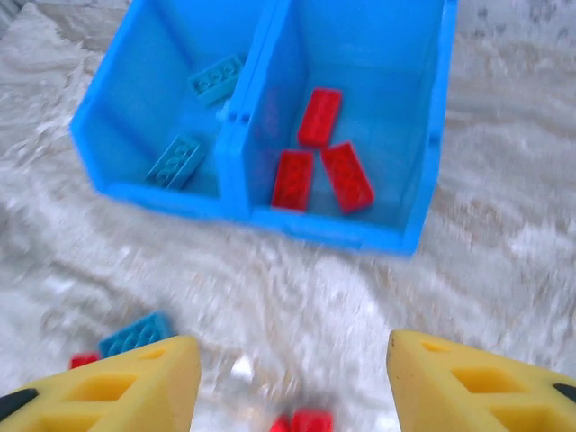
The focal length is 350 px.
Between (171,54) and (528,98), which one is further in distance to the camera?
(171,54)

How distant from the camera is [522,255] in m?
0.31

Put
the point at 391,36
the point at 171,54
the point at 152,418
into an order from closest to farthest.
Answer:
1. the point at 152,418
2. the point at 391,36
3. the point at 171,54

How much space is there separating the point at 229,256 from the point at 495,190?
26.9cm

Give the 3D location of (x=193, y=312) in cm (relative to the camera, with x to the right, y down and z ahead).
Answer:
(-9.4, 9.4, 34.4)

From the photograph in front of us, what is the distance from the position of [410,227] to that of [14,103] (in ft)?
1.81

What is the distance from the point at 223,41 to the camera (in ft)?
1.38

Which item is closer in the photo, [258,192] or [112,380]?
[112,380]

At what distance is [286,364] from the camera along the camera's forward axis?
31.4 centimetres

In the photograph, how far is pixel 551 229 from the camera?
31.6 cm

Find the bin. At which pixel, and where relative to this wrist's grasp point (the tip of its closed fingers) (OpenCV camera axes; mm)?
[324,229], offset (28, -24, 199)

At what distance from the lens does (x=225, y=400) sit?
311 mm

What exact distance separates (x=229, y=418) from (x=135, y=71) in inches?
13.53

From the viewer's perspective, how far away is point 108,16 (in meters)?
0.52

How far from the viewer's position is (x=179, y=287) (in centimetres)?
35.5

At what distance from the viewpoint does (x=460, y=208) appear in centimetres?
33.6

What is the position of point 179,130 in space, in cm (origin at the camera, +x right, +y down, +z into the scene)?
(-13.1, -10.2, 41.9)

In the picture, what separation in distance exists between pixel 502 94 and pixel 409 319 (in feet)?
0.85
